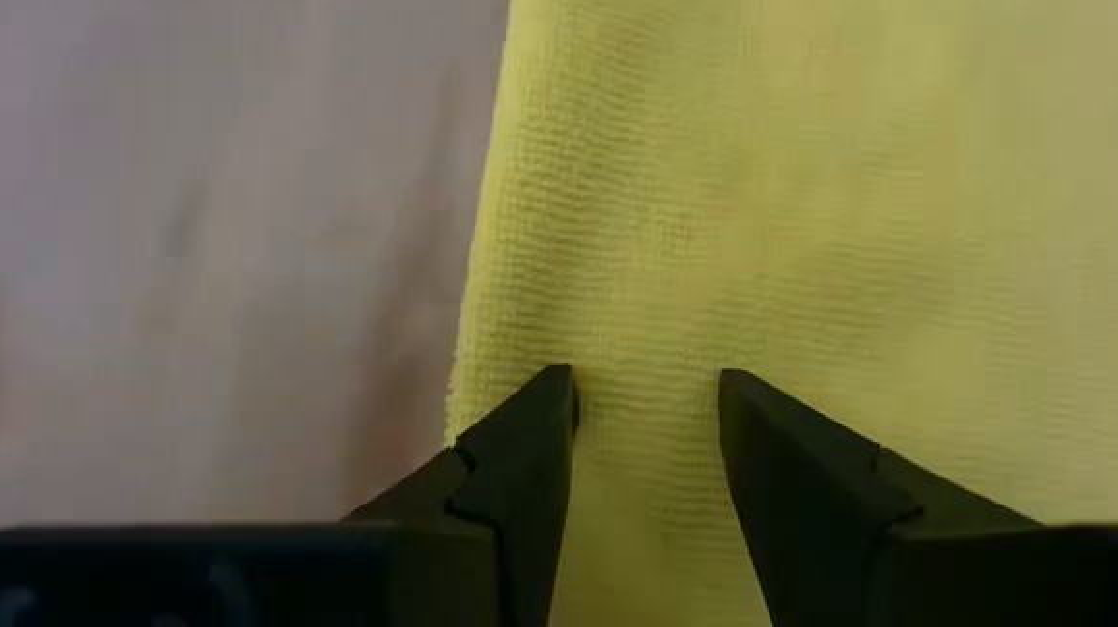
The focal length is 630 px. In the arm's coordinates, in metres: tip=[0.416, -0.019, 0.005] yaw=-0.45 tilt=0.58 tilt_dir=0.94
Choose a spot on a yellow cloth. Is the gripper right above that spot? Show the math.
Yellow cloth: at (842, 176)
Spot straight below the gripper: (646, 394)
Offset right in the image ≈ 0.037 m
Offset up in the image ≈ 0.040 m
Image right, in the arm's axes = (cos(yaw), sin(yaw)) = (cos(-0.45), sin(-0.45)) = (0.900, -0.435)
Image up, in the arm's axes = (-sin(yaw), cos(yaw)) = (0.435, 0.900)
Move = offset right · image right + offset up · image up = 0.037 · (0.900, -0.435) + 0.040 · (0.435, 0.900) = (0.051, 0.020) m
Target = tip + move = (0.416, -0.019) + (0.051, 0.020) = (0.467, 0.001) m
Distance to move = √(0.051² + 0.020²) = 0.055 m
Lined up (within 0.02 m)? 0.055 ≥ 0.02, so no
